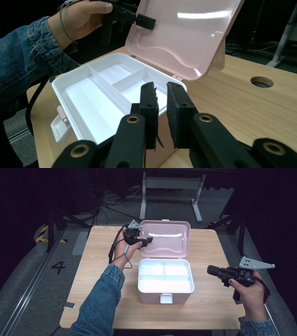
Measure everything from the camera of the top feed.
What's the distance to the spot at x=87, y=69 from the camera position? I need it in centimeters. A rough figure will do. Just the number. 32
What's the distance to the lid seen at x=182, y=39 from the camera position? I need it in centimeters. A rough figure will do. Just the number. 29
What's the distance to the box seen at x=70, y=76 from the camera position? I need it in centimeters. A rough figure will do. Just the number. 31
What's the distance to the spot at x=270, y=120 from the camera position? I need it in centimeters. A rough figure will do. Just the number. 30
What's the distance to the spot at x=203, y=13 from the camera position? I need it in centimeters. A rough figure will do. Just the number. 27
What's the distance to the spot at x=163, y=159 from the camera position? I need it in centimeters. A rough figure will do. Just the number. 26
